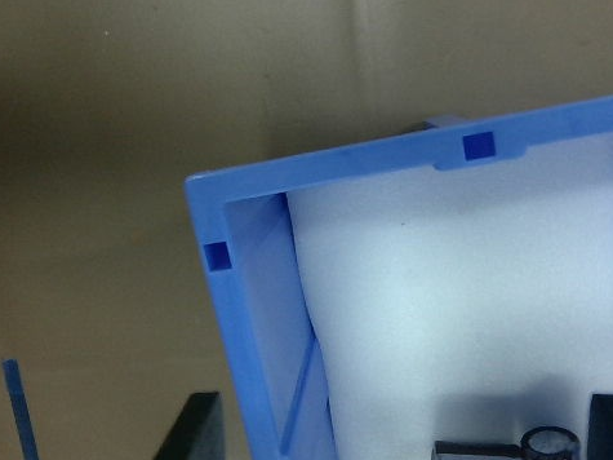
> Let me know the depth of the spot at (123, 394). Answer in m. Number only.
0.381
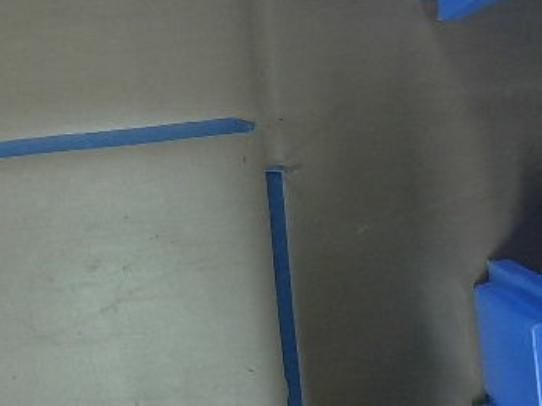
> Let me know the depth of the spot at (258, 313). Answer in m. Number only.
0.470
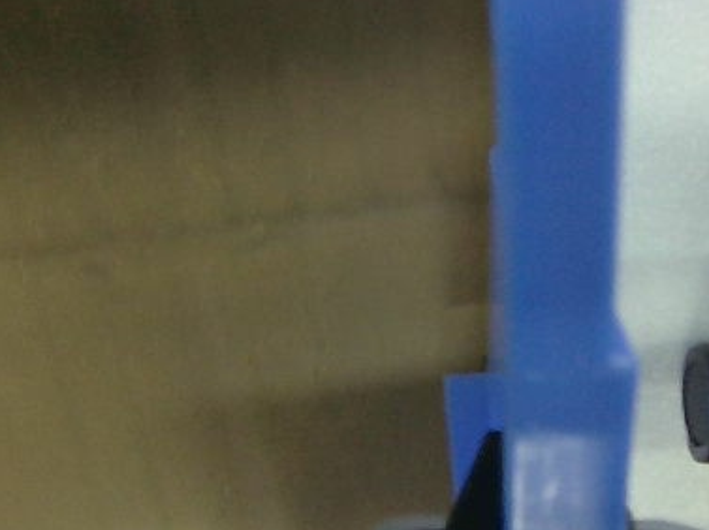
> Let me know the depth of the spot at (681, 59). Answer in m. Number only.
0.187
